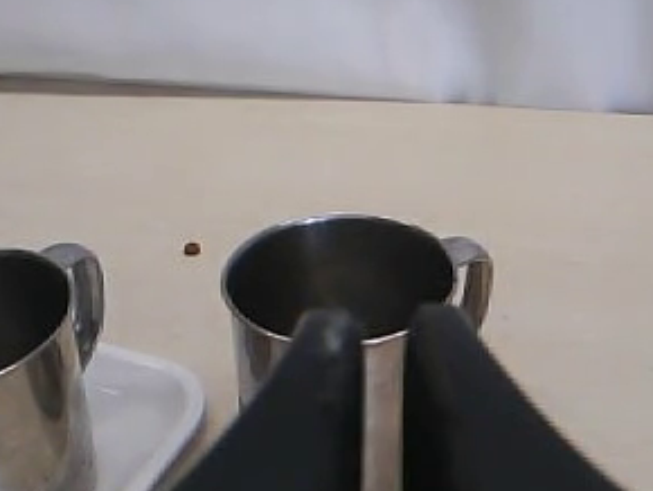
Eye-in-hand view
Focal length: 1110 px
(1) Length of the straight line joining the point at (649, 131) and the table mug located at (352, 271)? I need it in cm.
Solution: About 34.4 cm.
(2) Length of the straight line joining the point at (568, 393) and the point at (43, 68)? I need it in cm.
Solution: About 46.4 cm.
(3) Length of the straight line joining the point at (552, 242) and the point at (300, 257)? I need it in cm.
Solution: About 20.3 cm.
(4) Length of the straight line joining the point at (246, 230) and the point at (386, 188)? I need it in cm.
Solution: About 9.2 cm.
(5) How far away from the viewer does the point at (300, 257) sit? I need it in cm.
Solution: About 43.2 cm.
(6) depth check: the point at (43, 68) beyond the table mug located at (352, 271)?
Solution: Yes.
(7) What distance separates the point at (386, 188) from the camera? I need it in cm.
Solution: About 64.5 cm.
